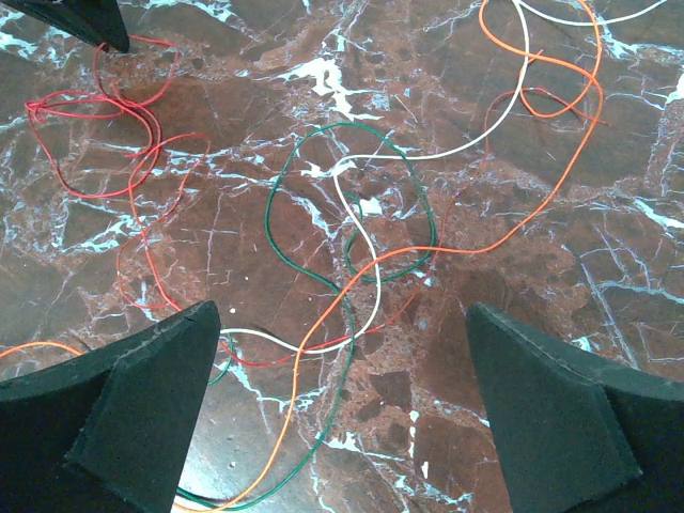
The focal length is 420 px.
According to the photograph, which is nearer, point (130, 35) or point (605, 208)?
point (605, 208)

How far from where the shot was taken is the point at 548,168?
31.0 centimetres

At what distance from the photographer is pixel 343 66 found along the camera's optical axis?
1.154ft

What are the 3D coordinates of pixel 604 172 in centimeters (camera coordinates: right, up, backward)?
(19.1, 6.4, -30.6)

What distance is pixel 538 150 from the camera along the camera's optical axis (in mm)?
316

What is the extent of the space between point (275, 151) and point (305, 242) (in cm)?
8.1

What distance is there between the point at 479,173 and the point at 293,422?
220mm

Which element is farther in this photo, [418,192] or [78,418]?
[418,192]

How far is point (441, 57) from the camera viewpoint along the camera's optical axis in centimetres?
34.8

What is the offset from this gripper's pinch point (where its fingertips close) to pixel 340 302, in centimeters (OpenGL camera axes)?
(0.3, -1.2, -14.1)

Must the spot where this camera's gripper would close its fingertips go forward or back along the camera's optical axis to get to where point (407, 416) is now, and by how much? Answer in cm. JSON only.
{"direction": "forward", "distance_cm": 11.5}

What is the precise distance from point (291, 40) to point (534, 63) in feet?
0.677

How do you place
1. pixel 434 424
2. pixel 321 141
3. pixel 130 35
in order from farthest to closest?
pixel 130 35 → pixel 321 141 → pixel 434 424

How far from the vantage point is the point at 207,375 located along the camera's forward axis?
0.137 m

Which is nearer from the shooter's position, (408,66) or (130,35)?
(408,66)

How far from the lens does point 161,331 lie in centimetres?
10.9

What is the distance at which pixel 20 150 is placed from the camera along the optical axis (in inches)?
13.68

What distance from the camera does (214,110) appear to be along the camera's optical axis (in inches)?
13.65

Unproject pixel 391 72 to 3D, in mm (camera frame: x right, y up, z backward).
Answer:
(39, 156, -347)

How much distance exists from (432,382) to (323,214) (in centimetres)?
14.0

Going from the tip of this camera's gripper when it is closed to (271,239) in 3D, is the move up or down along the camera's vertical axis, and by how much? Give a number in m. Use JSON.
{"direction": "up", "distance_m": 0.032}

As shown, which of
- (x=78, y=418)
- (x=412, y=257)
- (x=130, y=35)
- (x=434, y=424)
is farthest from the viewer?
(x=130, y=35)

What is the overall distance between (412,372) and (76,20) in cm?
36.0

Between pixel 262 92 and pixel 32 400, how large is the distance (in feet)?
1.083

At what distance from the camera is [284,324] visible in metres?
0.288

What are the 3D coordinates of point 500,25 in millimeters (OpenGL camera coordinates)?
(133, 200, -355)

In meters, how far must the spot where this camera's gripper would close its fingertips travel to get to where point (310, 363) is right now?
0.140
